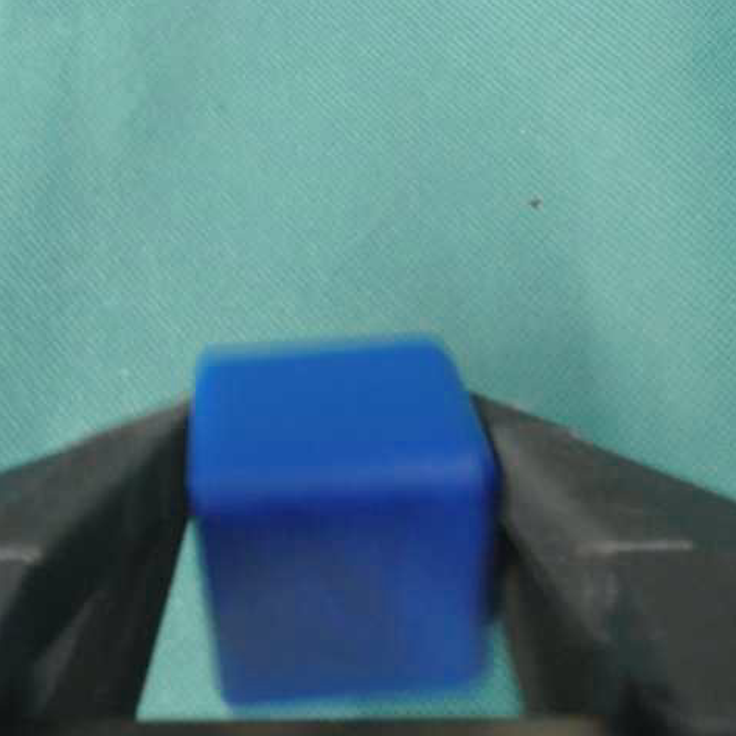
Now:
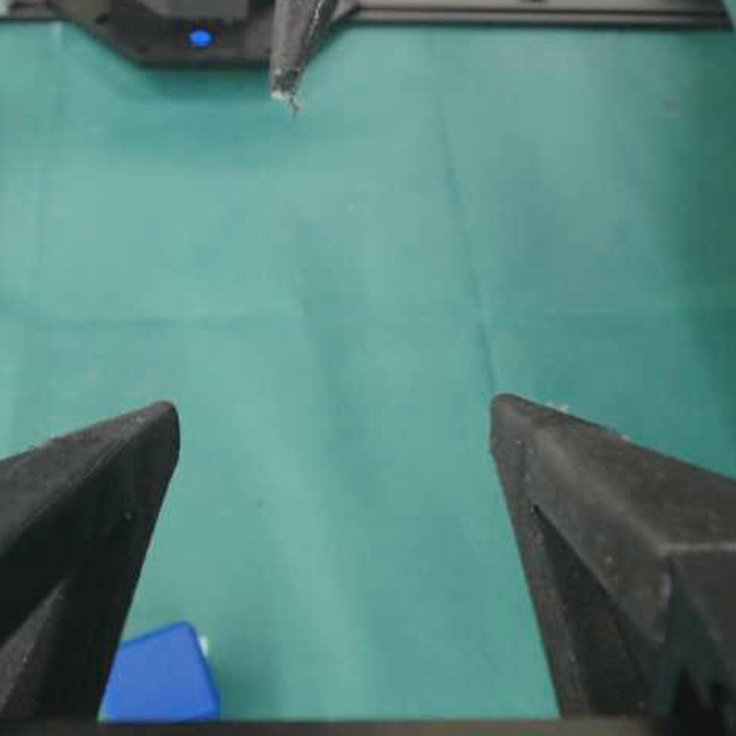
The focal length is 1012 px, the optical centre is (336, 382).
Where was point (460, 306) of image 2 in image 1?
out of view
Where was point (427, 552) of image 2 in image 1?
out of view
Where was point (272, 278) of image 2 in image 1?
out of view
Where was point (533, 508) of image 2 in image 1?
on the gripper
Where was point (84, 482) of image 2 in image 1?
on the gripper
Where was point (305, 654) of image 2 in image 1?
hidden
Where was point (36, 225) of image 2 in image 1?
out of view
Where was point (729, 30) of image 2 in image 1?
out of view
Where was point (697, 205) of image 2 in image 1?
out of view
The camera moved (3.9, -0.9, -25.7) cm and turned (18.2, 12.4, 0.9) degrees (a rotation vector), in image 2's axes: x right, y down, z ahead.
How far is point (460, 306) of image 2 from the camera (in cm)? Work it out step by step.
Same point in image 1: out of view, so can't triangulate
Depth ~ 54.4 cm
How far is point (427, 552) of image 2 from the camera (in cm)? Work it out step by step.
Same point in image 1: out of view, so can't triangulate
Depth ~ 46.8 cm
